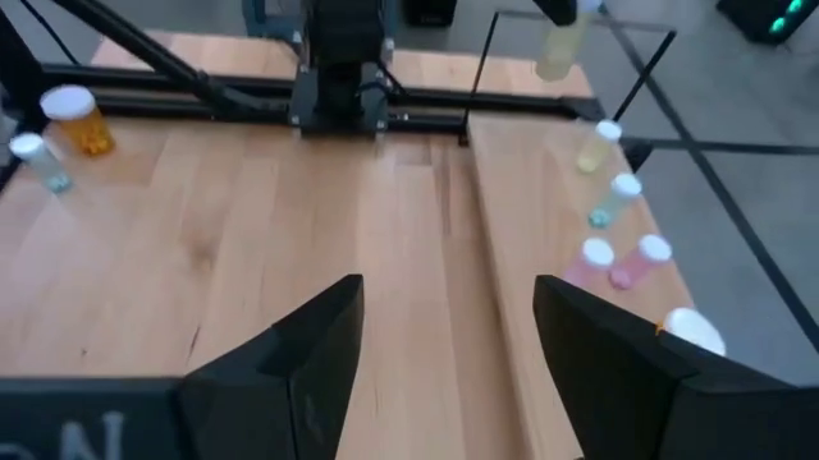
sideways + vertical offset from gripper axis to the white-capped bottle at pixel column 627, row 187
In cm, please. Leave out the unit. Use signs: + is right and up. [+20.2, -5.0]
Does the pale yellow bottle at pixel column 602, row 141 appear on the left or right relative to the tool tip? right
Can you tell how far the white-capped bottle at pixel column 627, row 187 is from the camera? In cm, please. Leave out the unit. 39.9
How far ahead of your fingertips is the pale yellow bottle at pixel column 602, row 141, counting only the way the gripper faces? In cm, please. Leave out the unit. 35.9
